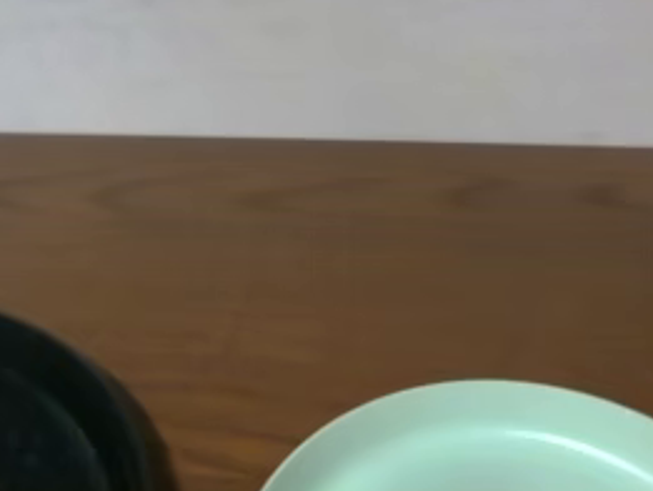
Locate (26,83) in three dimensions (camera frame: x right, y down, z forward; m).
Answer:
(-0.232, -0.125, 0.619)

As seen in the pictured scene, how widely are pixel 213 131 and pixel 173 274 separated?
0.192 metres

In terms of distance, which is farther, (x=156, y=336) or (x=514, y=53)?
(x=514, y=53)

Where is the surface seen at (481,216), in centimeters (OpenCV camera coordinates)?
(9.7, -1.8, 51.8)

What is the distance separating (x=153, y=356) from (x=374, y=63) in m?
0.290

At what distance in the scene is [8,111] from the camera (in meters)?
0.632

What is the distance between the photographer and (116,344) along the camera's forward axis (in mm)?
405

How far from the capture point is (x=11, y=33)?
0.599 metres

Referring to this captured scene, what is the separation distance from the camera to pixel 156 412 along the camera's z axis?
1.181ft

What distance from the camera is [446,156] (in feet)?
1.949

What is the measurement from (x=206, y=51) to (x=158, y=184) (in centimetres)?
10.8

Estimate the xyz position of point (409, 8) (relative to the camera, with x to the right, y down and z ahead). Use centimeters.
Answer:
(5.6, -16.3, 56.4)

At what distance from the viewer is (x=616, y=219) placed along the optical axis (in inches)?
20.21

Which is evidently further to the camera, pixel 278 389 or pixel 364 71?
pixel 364 71

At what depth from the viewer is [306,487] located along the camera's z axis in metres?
0.290

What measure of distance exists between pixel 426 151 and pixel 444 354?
24.2 cm

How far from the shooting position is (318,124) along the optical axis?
61.2 centimetres

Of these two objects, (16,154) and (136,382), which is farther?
(16,154)

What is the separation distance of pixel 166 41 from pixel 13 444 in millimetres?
345

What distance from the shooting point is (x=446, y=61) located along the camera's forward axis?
57.9cm

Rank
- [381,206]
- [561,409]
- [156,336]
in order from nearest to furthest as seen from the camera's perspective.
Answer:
[561,409] < [156,336] < [381,206]

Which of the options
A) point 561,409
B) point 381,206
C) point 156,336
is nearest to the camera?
point 561,409

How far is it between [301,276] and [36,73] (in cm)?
30.0
